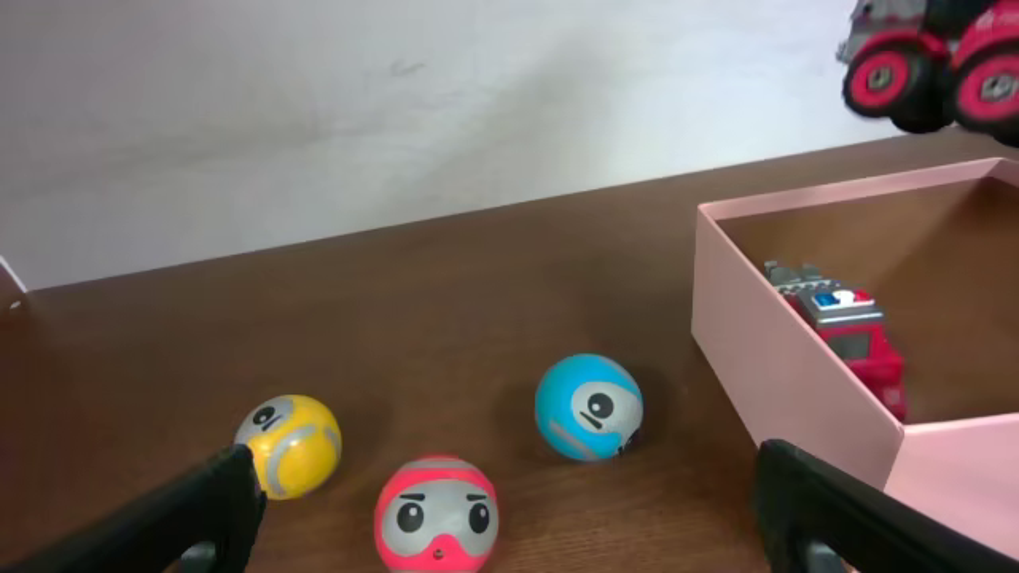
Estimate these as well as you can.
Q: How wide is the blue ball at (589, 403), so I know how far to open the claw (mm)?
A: 56 mm.
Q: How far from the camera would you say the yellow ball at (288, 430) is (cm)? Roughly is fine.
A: 28 cm.
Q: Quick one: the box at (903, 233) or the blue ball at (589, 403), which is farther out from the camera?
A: The box.
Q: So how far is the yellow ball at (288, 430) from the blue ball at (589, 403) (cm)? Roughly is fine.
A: 16 cm.
